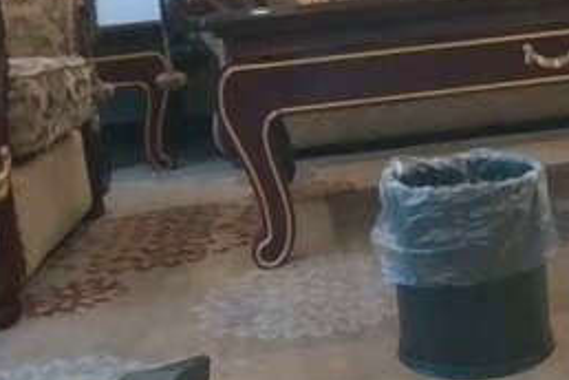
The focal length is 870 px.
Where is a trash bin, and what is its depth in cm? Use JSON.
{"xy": [464, 228], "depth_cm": 112.9}
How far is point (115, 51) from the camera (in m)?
2.898
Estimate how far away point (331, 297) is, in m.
1.552
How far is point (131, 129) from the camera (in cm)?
321.2
